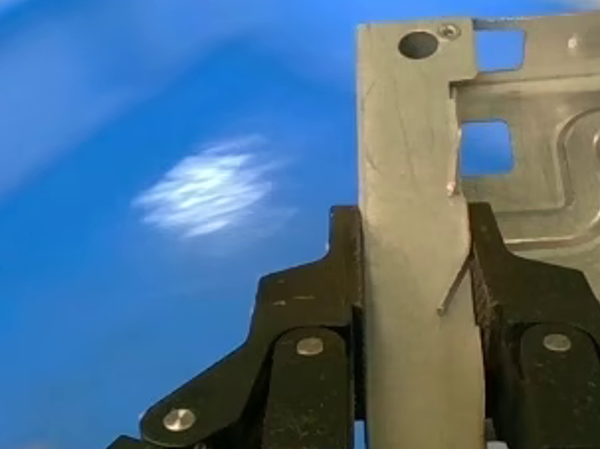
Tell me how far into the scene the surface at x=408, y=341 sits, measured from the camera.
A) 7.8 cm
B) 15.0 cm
B
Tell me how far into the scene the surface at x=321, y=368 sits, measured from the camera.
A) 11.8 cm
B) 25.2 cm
A
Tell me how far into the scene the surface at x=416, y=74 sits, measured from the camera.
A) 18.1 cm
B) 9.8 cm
A
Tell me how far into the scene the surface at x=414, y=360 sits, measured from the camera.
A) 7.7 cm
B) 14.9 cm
B
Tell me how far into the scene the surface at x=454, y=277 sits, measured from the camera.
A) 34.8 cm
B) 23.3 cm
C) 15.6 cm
C
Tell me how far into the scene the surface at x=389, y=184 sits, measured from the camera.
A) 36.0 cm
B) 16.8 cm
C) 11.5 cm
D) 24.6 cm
B
